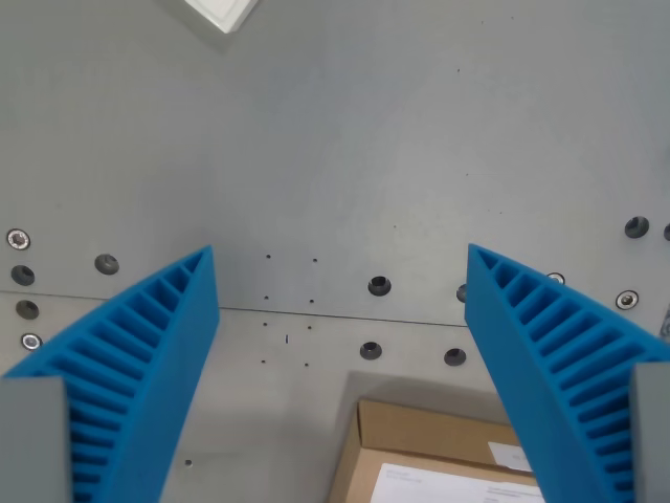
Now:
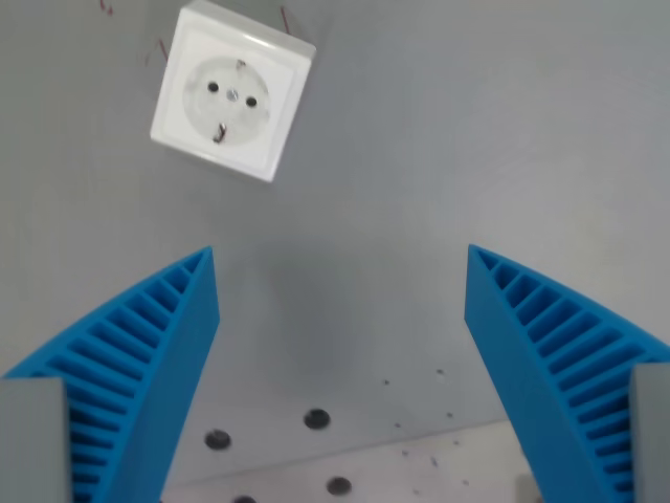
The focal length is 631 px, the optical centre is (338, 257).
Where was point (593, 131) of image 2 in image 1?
[488, 92]
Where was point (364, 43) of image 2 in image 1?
out of view
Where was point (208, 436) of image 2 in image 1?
[101, 261]
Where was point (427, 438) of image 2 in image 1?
[289, 318]
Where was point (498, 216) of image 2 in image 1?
[399, 140]
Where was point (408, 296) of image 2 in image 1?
[309, 186]
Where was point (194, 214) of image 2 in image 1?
[150, 52]
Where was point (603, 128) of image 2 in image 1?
[496, 93]
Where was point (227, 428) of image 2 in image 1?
[120, 258]
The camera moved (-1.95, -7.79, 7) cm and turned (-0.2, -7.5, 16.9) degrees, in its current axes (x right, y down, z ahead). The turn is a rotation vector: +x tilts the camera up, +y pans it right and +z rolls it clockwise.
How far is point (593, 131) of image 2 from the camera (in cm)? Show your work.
In image 1: (488, 92)
Lens distortion: small
Without the rotation = (488, 92) rotated by (0.2, 7.5, -16.9) degrees = (520, 34)
Shift in y = 34 - 131 = -97 px
Pixels from centre = 34 - 257 = -223 px
Depth = (focal length · move down - pixels from centre · move ahead) / shift = (631 · (-7.79) - (-223) · 7) / (-97) = (-4915.49 - (-1561)) / (-97) = -3354.49 / (-97) = 34.6 cm
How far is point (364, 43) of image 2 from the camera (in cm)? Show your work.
In image 1: out of view, so can't triangulate
Depth ≈ 32.7 cm
